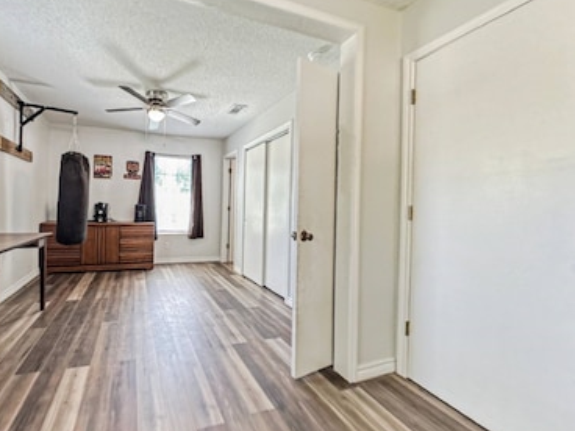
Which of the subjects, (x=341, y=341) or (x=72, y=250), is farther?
(x=72, y=250)

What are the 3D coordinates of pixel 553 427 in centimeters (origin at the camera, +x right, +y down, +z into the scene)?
(97, 83, 156)

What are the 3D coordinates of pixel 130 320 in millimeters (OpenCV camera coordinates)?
(-1436, 948, 2371)

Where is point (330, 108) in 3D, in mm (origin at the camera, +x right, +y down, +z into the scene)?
(201, -674, 1984)

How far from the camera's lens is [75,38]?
182 cm

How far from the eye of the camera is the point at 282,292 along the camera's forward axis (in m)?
3.55

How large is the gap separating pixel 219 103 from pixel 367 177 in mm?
2323

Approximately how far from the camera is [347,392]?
185 centimetres

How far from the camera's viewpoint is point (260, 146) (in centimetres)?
408

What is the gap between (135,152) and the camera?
14.9 ft

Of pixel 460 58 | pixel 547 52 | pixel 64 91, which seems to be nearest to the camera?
pixel 547 52

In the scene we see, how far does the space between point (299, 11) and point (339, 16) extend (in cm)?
29

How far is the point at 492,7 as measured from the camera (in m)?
1.69

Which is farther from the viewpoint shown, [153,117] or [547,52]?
[153,117]

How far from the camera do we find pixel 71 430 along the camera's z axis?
3.71 ft

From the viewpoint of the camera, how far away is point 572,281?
1.50 metres

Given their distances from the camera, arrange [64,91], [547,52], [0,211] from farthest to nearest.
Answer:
[64,91] → [0,211] → [547,52]

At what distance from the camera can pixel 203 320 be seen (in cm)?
259

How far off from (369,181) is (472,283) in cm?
70

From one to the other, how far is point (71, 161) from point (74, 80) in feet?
2.82

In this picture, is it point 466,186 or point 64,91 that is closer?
point 466,186

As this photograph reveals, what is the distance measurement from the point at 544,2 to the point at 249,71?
188 centimetres

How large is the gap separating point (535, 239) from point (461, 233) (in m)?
0.29
